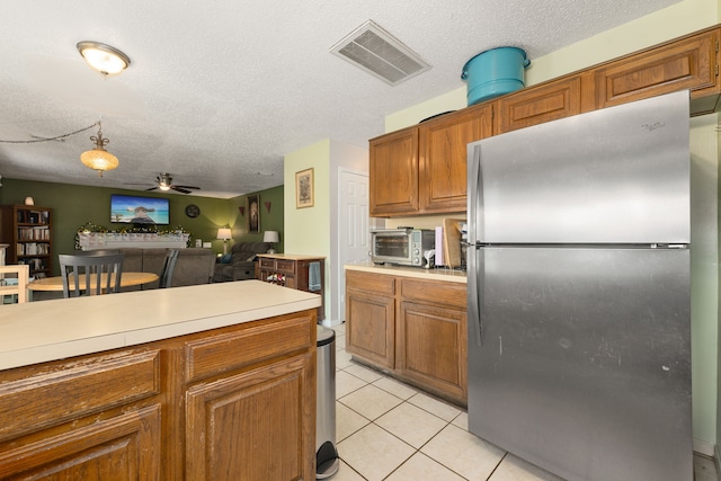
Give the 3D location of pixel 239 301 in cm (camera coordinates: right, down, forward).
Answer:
(-44, 22, 105)

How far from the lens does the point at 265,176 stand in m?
6.13

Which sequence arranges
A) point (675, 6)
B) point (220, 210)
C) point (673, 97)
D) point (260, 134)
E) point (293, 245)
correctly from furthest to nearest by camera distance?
point (220, 210)
point (293, 245)
point (260, 134)
point (675, 6)
point (673, 97)

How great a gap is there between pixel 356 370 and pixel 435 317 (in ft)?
3.27

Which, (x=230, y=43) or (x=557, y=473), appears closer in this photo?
(x=557, y=473)

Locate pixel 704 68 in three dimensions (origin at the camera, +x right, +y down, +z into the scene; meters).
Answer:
(1.58, -0.79, 1.34)

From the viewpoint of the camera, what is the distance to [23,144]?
158 inches

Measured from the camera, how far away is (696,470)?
1.39 metres

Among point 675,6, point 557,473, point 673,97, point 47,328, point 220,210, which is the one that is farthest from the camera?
point 220,210

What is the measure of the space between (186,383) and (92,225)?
8.72 metres

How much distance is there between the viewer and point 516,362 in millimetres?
1394

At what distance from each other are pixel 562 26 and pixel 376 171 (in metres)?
1.62

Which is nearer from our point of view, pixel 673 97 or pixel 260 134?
pixel 673 97

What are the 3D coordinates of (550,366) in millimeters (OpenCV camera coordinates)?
(844, 561, 1296)

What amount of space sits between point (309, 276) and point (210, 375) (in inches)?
115

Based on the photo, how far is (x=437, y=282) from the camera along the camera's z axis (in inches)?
77.4

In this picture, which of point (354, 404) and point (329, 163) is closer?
point (354, 404)

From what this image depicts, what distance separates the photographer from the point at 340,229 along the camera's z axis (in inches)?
158

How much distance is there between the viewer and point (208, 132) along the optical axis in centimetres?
364

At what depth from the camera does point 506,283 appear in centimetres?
142

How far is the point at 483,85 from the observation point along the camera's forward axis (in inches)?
80.7

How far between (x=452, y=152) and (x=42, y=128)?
4.68 metres

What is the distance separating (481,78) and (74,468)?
266 cm
